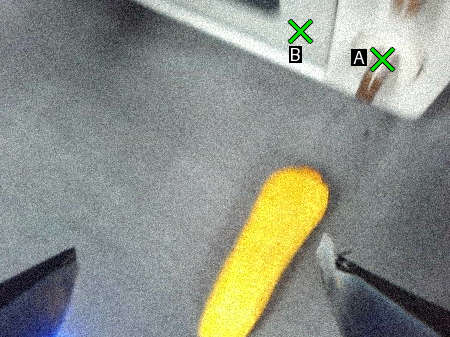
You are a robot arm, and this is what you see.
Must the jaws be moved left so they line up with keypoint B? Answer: no
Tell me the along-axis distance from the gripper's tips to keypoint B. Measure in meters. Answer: 0.115 m
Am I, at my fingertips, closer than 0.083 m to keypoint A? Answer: no
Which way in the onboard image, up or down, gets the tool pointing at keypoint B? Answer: up
